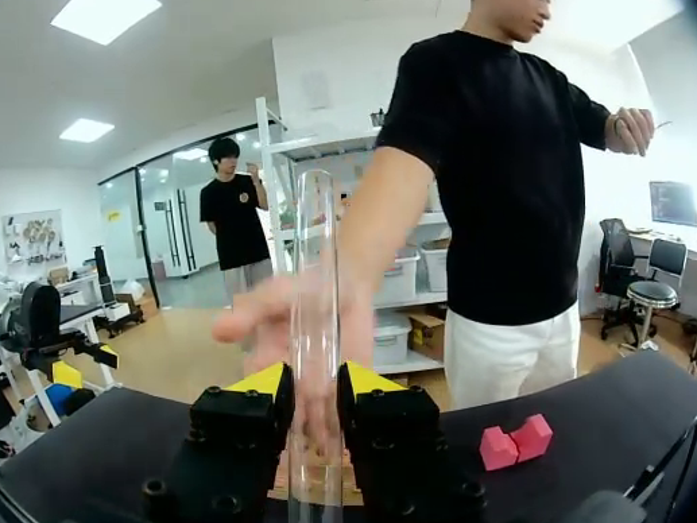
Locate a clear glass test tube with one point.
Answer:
(316, 353)

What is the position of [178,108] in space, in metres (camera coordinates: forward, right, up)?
(2.611, -1.993, 1.860)

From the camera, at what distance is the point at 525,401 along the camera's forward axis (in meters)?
0.342

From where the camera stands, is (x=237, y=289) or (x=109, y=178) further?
(x=109, y=178)

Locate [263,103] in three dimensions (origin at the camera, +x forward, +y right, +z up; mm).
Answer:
(1369, -458, 893)

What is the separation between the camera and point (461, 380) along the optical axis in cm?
52.7

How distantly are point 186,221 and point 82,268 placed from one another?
82.28 inches

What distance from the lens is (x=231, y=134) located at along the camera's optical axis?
3147 mm

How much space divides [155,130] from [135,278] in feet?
7.989

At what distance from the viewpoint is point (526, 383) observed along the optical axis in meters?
0.503

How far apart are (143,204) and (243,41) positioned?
124.23 inches

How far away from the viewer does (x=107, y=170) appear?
11.228 ft

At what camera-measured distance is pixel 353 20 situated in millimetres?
1630

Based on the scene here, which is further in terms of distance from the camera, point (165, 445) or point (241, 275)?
point (241, 275)

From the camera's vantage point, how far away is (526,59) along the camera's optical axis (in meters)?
0.333

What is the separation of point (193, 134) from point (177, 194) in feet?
2.995

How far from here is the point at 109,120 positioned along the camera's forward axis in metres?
2.270

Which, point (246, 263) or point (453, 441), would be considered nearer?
point (453, 441)
